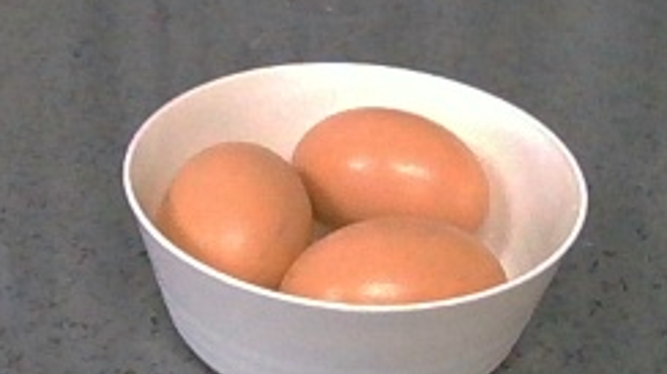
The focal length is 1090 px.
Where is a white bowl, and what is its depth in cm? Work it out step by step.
Pixel: (321, 358)
Opposite edges: (143, 240), (572, 240)
Span in the image = 572 - 143 = 429 px
True span: about 10.5 cm
Distance from the camera = focal length * true span / span in the image = 1090 * 10.5 / 429 = 26.7 cm
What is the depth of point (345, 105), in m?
0.331
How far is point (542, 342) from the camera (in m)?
0.296
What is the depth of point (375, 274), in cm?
25.3
